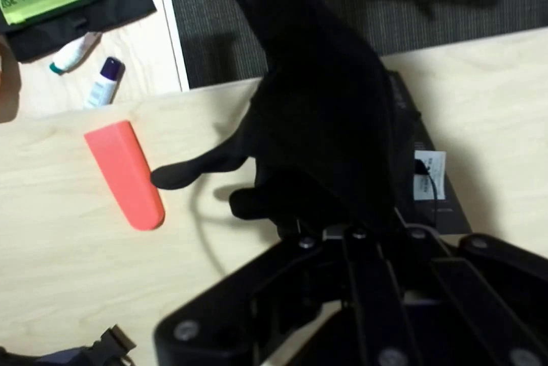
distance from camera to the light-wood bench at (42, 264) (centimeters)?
Approximately 40.6 centimeters.

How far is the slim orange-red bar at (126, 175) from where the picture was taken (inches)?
Maybe 14.0 inches.

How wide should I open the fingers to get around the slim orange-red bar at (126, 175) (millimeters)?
Around 42 millimeters across.

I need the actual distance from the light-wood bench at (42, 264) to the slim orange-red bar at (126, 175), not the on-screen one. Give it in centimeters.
Approximately 15.9 centimeters.

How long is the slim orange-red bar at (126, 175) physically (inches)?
4.2 inches end to end.

